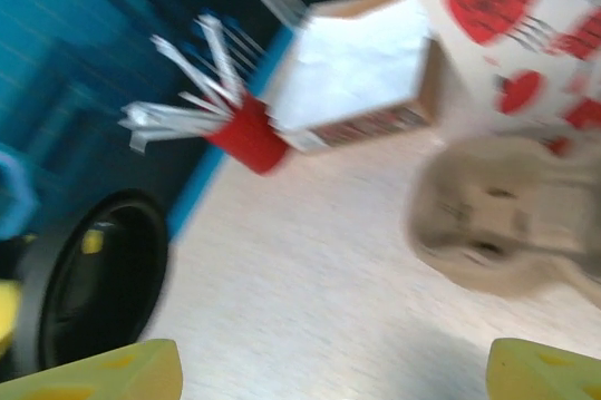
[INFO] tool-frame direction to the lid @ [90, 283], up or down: down
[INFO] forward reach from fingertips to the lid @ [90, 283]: 9.7 centimeters
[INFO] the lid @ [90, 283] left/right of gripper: left
